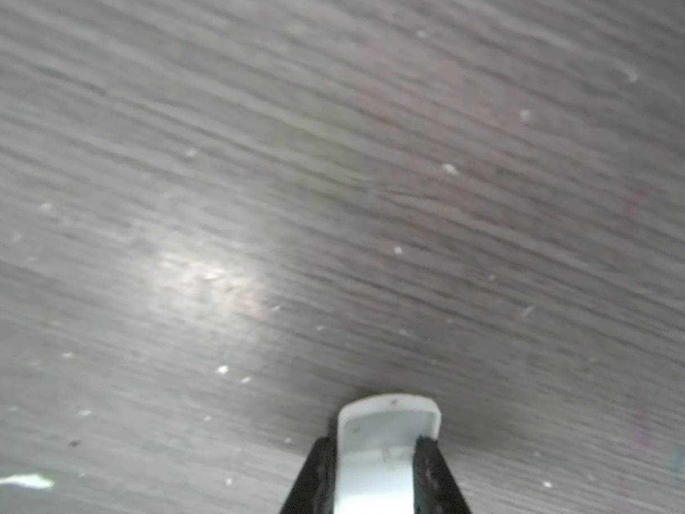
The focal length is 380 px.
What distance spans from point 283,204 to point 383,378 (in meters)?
0.046

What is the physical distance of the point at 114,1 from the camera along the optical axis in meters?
0.070

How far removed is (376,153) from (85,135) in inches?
2.25

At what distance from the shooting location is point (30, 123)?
0.258 ft

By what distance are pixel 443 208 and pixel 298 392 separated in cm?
5.5

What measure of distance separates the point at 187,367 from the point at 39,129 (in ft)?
0.183

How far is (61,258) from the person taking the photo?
0.088 m

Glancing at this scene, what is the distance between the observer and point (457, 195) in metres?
0.078

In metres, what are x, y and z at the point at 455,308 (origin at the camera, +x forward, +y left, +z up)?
(0.086, -0.026, -0.011)

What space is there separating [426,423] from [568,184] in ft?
0.208

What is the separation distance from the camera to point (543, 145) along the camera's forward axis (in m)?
0.073

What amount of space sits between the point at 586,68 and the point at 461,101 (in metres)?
0.025

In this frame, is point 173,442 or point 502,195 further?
point 173,442

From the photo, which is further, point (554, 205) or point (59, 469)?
point (59, 469)

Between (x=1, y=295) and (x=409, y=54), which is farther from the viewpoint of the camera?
(x=1, y=295)

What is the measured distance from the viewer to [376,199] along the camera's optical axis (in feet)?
0.260

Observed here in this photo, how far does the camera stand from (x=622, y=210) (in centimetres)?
7.6

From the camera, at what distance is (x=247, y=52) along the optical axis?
0.072 metres

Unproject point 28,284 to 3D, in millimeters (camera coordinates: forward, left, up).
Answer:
(90, 68, -5)

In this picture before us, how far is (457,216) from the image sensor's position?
7.9cm

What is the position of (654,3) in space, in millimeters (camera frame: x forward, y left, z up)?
(63, -58, 44)
